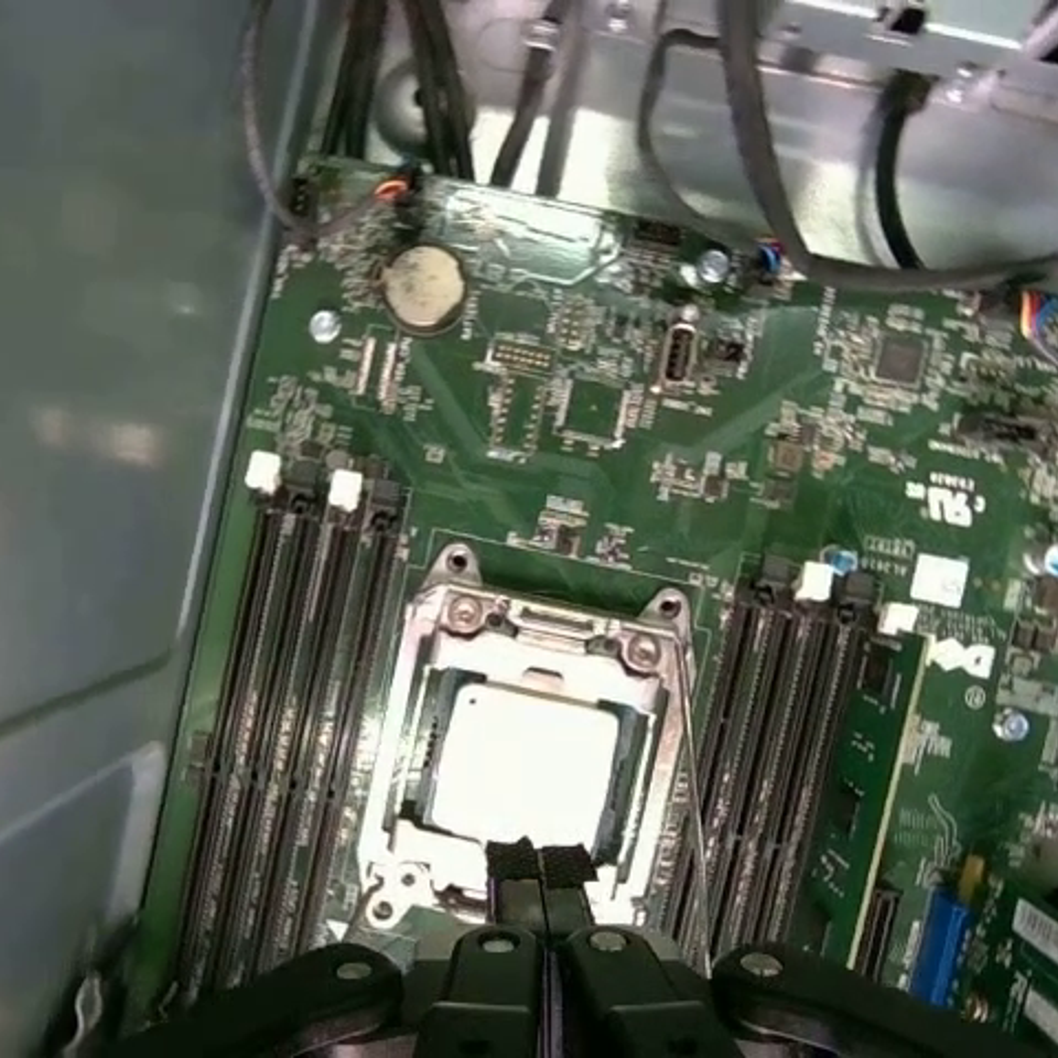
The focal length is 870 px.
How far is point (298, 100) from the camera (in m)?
0.220
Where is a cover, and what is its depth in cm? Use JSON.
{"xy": [541, 629], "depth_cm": 22.0}
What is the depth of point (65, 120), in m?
0.128
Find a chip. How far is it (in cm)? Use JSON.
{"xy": [519, 761], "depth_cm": 21.9}
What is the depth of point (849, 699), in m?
0.218
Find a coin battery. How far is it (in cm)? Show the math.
Pixel: (424, 289)
Edge pixels: (399, 253), (450, 322)
Size in pixels = √((450 - 399)² + (322 - 253)²) = 86 px
True size ≈ 2.2 cm
Depth = focal length · true size / size in pixels = 870 · 2.2 / 86 = 22.3 cm
